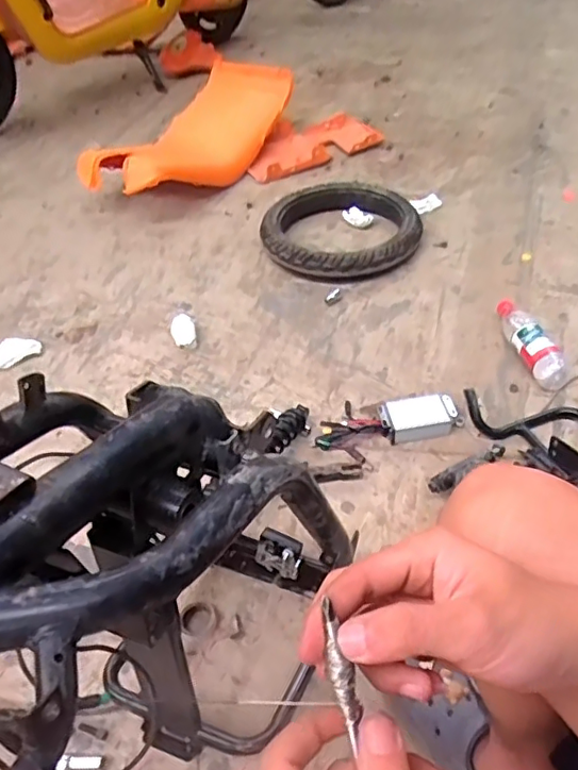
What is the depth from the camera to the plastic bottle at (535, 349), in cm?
113.7
